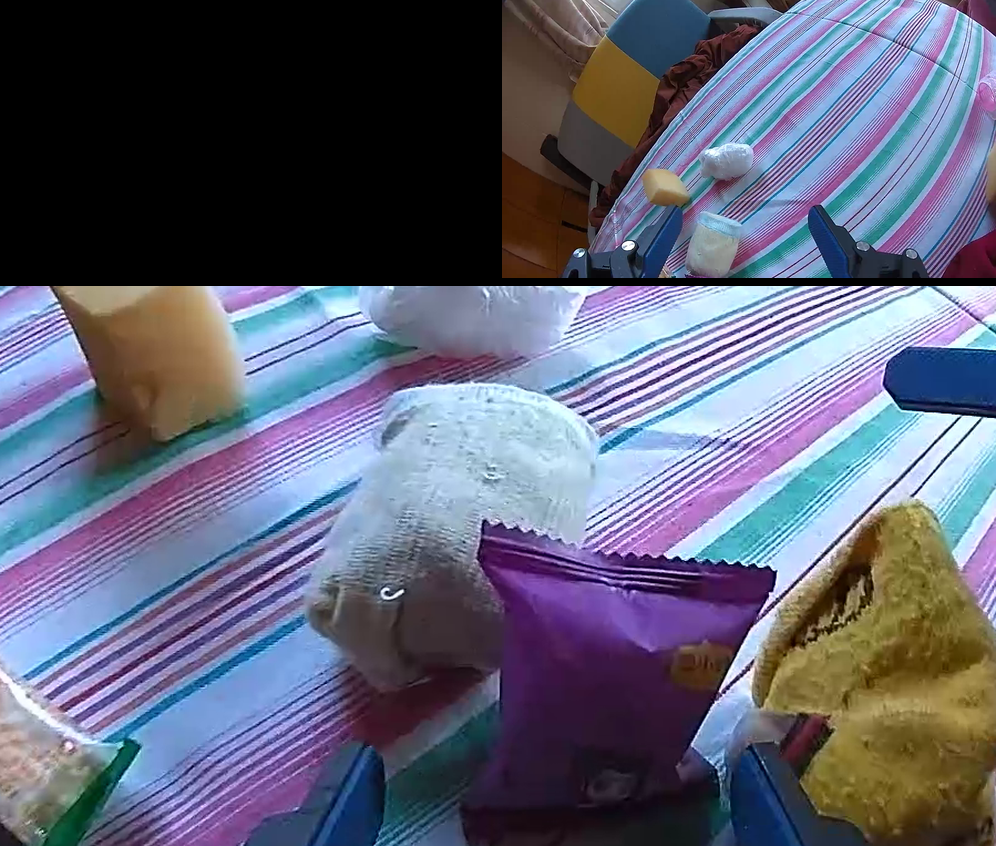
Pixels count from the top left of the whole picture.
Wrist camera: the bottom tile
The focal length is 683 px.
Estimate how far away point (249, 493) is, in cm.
18.6
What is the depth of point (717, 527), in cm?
20.2
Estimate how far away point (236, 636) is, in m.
0.158
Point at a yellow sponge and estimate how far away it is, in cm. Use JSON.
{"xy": [148, 334], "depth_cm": 16.0}
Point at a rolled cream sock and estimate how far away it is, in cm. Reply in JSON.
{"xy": [452, 535], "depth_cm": 13.4}
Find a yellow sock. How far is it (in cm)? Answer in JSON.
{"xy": [889, 684], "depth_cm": 11.4}
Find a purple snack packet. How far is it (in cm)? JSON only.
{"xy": [612, 678], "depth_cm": 11.8}
